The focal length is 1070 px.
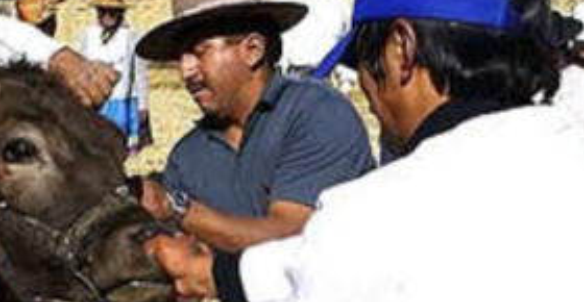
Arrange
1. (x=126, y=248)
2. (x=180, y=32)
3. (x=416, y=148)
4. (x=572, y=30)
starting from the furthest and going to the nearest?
1. (x=572, y=30)
2. (x=180, y=32)
3. (x=126, y=248)
4. (x=416, y=148)

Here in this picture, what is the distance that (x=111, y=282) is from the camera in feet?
10.1

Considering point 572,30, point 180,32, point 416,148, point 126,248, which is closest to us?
point 416,148

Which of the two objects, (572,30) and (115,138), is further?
(572,30)

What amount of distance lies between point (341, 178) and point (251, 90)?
0.46 meters

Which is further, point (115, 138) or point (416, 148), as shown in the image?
point (115, 138)

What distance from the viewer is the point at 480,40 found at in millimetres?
2135

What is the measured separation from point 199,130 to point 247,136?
0.35 meters

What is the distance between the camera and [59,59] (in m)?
3.63

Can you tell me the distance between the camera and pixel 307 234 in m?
1.99

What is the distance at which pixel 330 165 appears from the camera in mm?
3651

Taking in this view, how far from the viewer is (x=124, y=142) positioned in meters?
3.44

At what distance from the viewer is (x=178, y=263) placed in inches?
111

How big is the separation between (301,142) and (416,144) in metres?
1.52

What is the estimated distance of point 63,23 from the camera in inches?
1277

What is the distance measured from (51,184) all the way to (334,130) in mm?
1004

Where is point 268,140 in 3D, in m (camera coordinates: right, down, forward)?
(-0.08, -0.04, 3.73)

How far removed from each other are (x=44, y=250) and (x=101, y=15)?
333 inches

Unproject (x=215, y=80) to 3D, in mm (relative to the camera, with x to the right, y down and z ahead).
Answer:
(-270, -251, 3802)

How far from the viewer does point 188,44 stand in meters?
3.83

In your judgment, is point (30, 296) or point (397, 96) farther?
point (30, 296)

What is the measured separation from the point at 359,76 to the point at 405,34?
8.8 inches

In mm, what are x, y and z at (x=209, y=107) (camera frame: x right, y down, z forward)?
(-295, -156, 3834)
